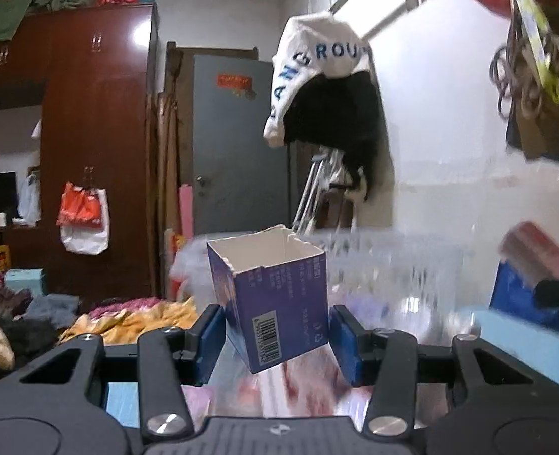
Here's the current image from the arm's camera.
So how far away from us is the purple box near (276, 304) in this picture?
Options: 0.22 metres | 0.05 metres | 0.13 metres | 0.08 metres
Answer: 0.13 metres
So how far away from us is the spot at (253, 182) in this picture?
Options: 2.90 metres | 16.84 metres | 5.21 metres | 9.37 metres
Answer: 2.90 metres
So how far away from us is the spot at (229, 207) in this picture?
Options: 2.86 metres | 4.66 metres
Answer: 2.86 metres
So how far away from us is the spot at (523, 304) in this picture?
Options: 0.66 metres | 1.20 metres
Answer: 0.66 metres
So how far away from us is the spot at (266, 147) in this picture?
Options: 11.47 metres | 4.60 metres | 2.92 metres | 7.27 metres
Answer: 2.92 metres
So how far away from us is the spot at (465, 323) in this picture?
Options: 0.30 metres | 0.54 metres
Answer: 0.30 metres
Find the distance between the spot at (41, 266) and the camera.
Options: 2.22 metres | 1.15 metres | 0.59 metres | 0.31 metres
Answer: 2.22 metres
